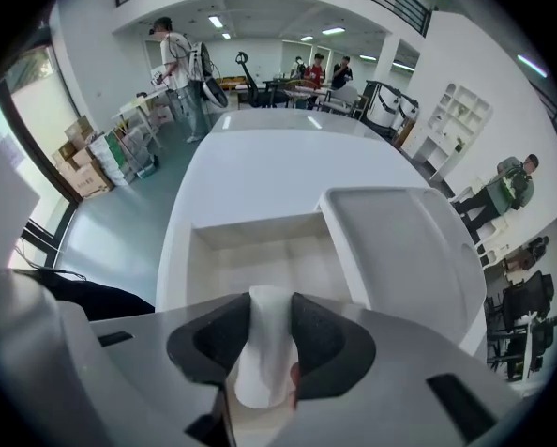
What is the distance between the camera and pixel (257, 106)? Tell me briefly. Its depth is about 1.65 metres.
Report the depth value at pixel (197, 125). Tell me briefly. It's roughly 1.72 metres from the lens.
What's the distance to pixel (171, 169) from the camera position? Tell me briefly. About 1.44 metres.
